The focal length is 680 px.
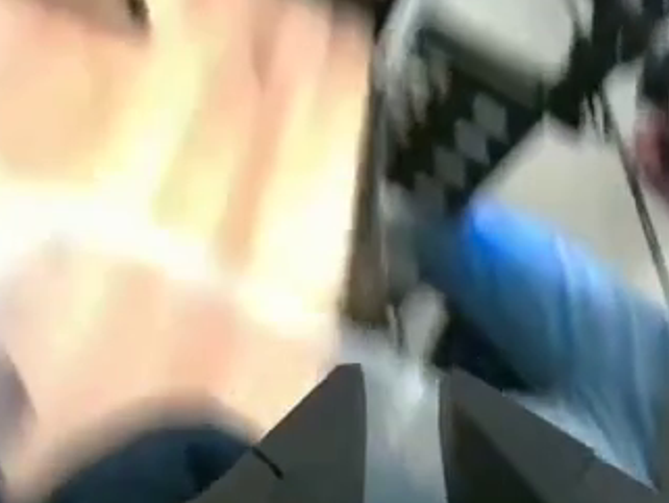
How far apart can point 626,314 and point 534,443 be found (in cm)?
89.4

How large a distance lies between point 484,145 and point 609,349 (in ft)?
1.00

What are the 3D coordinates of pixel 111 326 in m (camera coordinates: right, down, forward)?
(-0.116, 0.039, 0.350)

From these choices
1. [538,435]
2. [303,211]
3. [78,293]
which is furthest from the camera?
[303,211]

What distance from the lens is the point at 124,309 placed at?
0.36m

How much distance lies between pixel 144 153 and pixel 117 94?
0.181ft

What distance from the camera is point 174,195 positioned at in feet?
1.42

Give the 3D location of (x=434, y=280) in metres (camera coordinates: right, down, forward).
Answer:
(0.146, 0.043, 0.985)

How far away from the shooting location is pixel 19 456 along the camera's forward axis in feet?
0.95

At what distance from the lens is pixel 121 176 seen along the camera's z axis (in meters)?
0.42

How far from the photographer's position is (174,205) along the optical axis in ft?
1.40

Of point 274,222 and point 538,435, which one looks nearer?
point 538,435

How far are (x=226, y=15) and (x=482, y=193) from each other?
16.20 inches

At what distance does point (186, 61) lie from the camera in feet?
1.74

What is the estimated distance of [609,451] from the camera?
0.76 m

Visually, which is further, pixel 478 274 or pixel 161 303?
pixel 478 274

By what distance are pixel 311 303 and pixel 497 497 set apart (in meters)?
0.36

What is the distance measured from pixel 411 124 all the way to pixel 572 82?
0.19 m

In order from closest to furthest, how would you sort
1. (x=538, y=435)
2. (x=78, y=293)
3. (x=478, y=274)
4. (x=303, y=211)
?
1. (x=538, y=435)
2. (x=78, y=293)
3. (x=303, y=211)
4. (x=478, y=274)

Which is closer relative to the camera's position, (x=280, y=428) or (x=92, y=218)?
(x=280, y=428)

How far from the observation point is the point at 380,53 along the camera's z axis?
2.230ft

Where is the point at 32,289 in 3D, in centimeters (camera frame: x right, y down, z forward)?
(-15.3, 1.9, 34.2)

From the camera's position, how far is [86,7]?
1.687 feet
